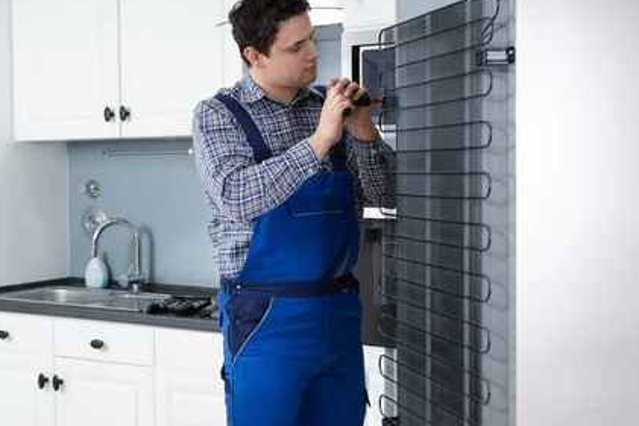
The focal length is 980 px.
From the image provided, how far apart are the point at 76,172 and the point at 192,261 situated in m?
0.69

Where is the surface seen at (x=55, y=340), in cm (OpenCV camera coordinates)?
(-90, 43, 334)

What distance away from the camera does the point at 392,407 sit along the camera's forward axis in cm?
198

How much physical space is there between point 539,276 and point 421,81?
0.50m

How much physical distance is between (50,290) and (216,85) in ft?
3.86

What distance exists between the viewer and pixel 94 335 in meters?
3.24

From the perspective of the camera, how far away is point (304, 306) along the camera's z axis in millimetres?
1936

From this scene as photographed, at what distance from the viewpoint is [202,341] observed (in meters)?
3.01

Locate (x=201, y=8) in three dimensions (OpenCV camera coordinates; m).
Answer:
(-0.39, -0.68, 3.23)

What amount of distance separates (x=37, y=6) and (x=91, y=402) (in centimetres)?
148

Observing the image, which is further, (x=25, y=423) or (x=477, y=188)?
(x=25, y=423)

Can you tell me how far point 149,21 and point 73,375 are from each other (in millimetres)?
1225

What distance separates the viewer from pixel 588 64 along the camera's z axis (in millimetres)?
1415

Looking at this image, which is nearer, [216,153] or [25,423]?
[216,153]

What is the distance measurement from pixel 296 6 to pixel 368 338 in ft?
2.96

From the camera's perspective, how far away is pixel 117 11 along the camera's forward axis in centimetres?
343

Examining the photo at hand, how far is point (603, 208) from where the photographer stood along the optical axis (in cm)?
143

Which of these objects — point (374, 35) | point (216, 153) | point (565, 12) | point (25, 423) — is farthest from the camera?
point (25, 423)

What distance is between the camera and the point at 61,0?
3.58m

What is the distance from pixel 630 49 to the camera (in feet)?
4.68

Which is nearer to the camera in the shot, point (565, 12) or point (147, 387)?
point (565, 12)

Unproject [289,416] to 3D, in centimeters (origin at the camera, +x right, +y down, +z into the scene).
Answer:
(-6, 40, 192)

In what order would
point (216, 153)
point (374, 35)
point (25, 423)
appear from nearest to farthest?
point (216, 153) → point (374, 35) → point (25, 423)
